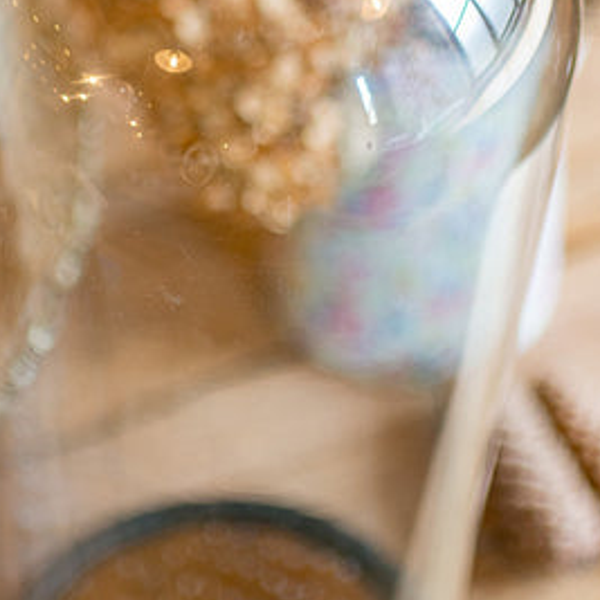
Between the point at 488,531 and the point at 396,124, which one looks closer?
the point at 396,124

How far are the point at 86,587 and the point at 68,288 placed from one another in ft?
0.42

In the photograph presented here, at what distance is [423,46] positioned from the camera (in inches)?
16.0

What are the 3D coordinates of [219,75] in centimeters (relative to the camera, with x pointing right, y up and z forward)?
(-3, 7, 49)

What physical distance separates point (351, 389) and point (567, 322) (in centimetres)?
13

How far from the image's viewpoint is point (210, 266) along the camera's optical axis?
1.60 ft

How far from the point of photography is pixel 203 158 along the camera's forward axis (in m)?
0.49

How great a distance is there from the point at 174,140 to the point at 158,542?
21cm

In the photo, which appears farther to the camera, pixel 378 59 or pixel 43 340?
pixel 43 340

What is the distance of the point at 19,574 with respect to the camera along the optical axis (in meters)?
0.60

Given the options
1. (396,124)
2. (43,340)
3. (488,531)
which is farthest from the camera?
(488,531)

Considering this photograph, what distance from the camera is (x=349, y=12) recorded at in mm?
468

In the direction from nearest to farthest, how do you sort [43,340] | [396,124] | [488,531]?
1. [396,124]
2. [43,340]
3. [488,531]

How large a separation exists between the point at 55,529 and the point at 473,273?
0.69 feet

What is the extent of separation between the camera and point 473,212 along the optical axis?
0.48 m

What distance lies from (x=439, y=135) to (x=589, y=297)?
33 centimetres

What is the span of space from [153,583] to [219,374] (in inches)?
3.8

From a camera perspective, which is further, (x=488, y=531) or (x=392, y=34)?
(x=488, y=531)

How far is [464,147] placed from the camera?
1.36 feet

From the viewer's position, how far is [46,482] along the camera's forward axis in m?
0.62

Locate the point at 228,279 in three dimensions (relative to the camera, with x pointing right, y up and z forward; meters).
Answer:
(-0.02, 0.01, 0.51)

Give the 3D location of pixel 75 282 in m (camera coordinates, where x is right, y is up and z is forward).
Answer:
(-0.08, 0.01, 0.54)

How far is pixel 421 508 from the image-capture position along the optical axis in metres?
0.62
